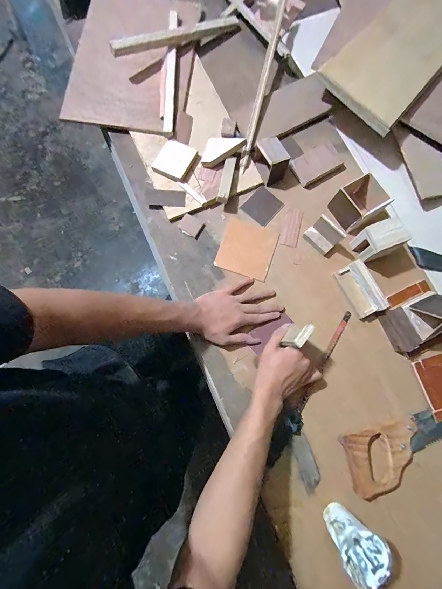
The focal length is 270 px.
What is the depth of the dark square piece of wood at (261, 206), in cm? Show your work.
Edges: (272, 193), (250, 217)
True size ~ 6.8 cm
Size in the image = sqrt((272 - 250)**2 + (217 - 193)**2) = 33 px
Distance = focal length * true size / size in the image = 270 * 6.8 / 33 = 55.6 cm
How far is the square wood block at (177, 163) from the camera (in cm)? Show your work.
Edges: (183, 143), (164, 176)
True size ~ 7.8 cm
Size in the image = sqrt((183 - 164)**2 + (176 - 143)**2) = 38 px
Distance = focal length * true size / size in the image = 270 * 7.8 / 38 = 55.4 cm
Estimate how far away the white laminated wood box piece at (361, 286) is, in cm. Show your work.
Edges: (347, 265), (375, 314)
True size ~ 10.9 cm
Size in the image = sqrt((375 - 347)**2 + (314 - 265)**2) = 56 px
Distance = focal length * true size / size in the image = 270 * 10.9 / 56 = 52.6 cm
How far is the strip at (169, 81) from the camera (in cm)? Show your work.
Edges: (173, 10), (167, 137)
True size ~ 27.5 cm
Size in the image = sqrt((173 - 167)**2 + (137 - 10)**2) = 127 px
Distance = focal length * true size / size in the image = 270 * 27.5 / 127 = 58.5 cm
